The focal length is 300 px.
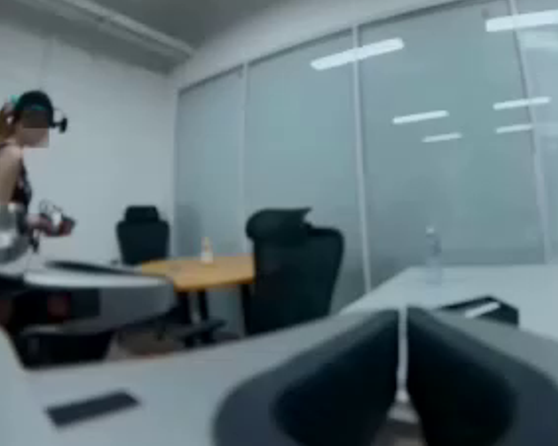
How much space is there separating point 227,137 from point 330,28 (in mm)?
1313

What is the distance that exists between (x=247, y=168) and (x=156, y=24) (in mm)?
2798

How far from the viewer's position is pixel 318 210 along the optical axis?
209.5 centimetres

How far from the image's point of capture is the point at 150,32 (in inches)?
111.68

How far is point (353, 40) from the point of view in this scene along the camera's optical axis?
1.824 metres

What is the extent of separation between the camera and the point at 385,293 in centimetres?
108.1

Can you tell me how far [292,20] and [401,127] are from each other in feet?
4.777

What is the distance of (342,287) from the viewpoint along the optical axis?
201.5 centimetres

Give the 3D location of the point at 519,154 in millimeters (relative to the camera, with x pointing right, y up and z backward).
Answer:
(1237, 330, -1170)

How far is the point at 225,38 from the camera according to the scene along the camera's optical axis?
9.352ft

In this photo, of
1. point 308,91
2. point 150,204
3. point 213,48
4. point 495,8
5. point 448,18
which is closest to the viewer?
point 495,8

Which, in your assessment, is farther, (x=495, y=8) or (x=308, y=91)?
(x=308, y=91)

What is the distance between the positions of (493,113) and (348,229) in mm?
1180

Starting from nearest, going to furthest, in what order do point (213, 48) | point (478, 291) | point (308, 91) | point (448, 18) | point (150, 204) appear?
1. point (478, 291)
2. point (448, 18)
3. point (308, 91)
4. point (213, 48)
5. point (150, 204)

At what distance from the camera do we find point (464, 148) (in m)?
1.379

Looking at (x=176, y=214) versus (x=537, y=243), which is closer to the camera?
(x=537, y=243)

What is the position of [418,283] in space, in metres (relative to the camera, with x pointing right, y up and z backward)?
(0.552, -0.268, -1.131)

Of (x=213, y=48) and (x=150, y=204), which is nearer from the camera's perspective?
(x=213, y=48)

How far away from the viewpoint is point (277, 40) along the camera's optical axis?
2359 millimetres

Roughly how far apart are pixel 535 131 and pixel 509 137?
5.88 inches

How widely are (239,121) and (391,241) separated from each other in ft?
5.589

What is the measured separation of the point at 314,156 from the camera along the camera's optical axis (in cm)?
209.2

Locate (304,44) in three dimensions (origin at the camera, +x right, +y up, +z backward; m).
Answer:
(0.118, 1.399, -2.133)
